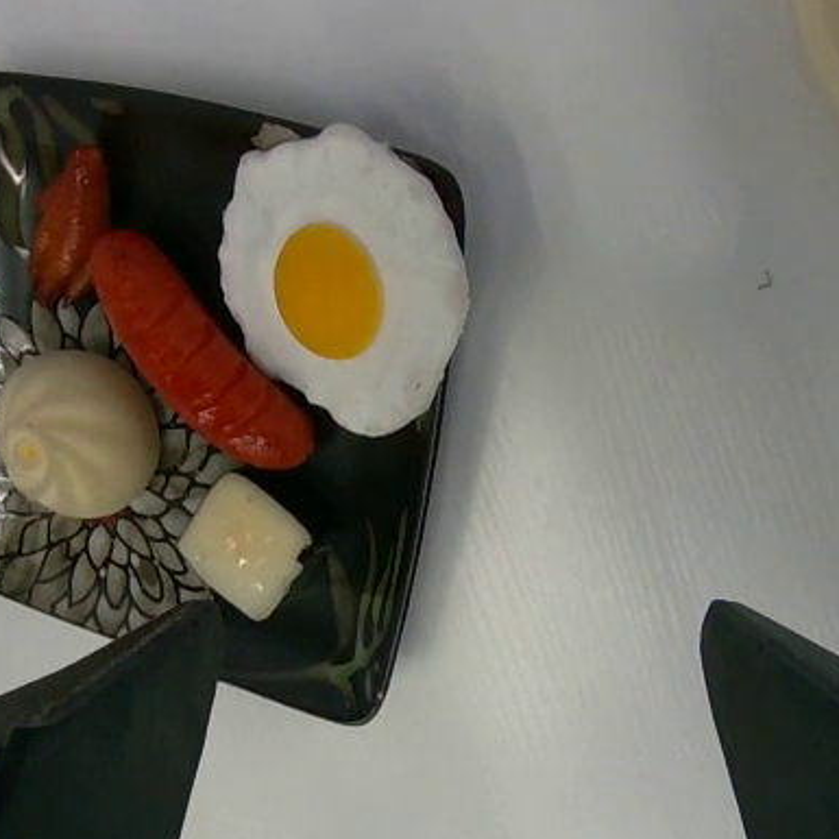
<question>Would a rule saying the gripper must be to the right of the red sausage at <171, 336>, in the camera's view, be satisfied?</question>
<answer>yes</answer>
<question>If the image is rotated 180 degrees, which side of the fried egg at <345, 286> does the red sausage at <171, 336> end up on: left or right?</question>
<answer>right</answer>
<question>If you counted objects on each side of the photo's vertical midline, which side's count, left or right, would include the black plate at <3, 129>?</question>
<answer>left</answer>
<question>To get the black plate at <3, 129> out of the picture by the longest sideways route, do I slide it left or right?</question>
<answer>right</answer>
